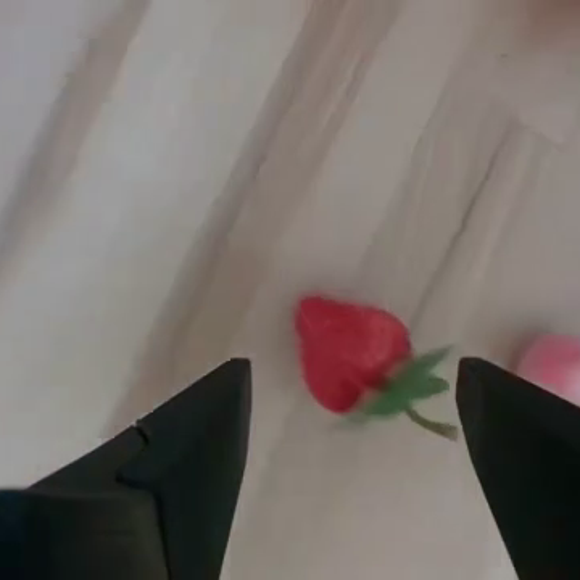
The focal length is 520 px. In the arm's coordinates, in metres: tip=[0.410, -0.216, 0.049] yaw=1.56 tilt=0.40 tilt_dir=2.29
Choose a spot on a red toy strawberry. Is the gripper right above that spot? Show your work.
Red toy strawberry: pixel (366, 379)
Spot straight below the gripper: (312, 355)
Offset right in the image ~ 0.011 m
Offset up in the image ~ -0.005 m
Image right, in the arm's axes = (cos(yaw), sin(yaw)) = (cos(1.56), sin(1.56)) = (0.011, 1.000)
Image up, in the arm's axes = (-sin(yaw), cos(yaw)) = (-1.000, 0.011)
Move = offset right * image right + offset up * image up = 0.011 * (0.011, 1.000) + (-0.005) * (-1.000, 0.011) = (0.005, 0.011) m
Target = tip + move = (0.410, -0.216) + (0.005, 0.011) = (0.415, -0.205) m
Distance to move = sqrt(0.005**2 + 0.011**2) = 0.012 m
Lined up (within 0.02 m)? 0.012 < 0.02, so yes
